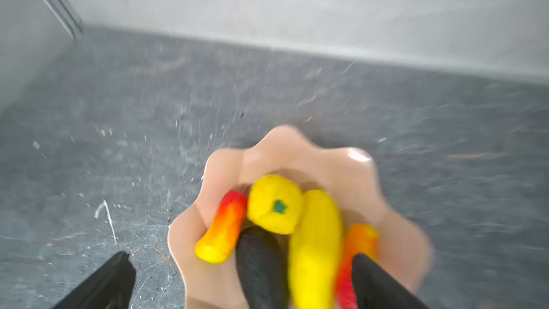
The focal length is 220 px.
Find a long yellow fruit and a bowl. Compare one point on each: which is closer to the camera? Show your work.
Long yellow fruit: pixel (316, 237), depth: about 23.4 cm
Bowl: pixel (336, 170), depth: about 28.6 cm
Comparison: 23.4 < 28.6
Answer: long yellow fruit
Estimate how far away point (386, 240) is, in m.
0.24
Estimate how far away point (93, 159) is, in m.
0.39
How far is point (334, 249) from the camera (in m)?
0.23
